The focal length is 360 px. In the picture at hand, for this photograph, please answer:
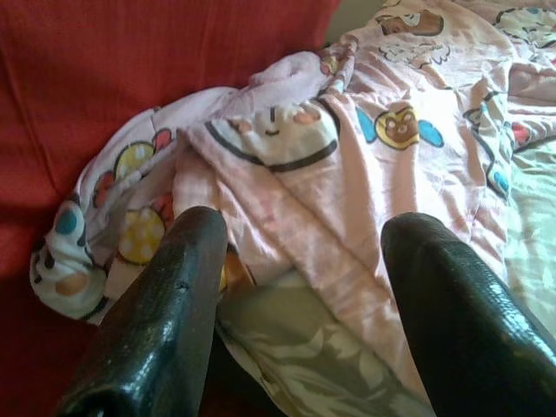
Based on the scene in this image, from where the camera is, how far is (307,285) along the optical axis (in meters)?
0.37

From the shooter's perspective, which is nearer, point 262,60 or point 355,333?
point 355,333

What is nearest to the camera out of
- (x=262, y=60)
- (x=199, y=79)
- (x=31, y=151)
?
(x=31, y=151)

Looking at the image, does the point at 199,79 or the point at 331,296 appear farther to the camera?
the point at 199,79

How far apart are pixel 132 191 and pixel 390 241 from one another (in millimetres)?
375

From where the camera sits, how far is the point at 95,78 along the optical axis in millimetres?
356

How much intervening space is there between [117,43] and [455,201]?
0.41m

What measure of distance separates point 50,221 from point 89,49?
0.20 metres

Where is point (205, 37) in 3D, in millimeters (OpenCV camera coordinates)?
(-99, -225, 458)

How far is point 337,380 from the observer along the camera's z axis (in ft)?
1.23

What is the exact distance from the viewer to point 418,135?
1.488 feet

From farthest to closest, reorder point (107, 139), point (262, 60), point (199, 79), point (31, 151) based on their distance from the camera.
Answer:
1. point (262, 60)
2. point (199, 79)
3. point (107, 139)
4. point (31, 151)

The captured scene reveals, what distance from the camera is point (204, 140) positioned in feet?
1.29

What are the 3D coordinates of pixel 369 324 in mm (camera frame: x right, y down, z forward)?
(86, 112, 340)

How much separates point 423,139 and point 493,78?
0.24 meters

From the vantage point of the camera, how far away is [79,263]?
1.241 ft

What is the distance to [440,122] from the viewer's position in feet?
1.64

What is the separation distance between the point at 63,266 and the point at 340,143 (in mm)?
331

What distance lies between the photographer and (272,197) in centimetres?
38.2

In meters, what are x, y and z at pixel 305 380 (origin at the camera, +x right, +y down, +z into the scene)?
(0.028, 0.196, 0.401)

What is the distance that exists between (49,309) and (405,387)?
1.336 ft

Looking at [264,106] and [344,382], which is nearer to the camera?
[344,382]

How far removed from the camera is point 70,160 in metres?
0.39
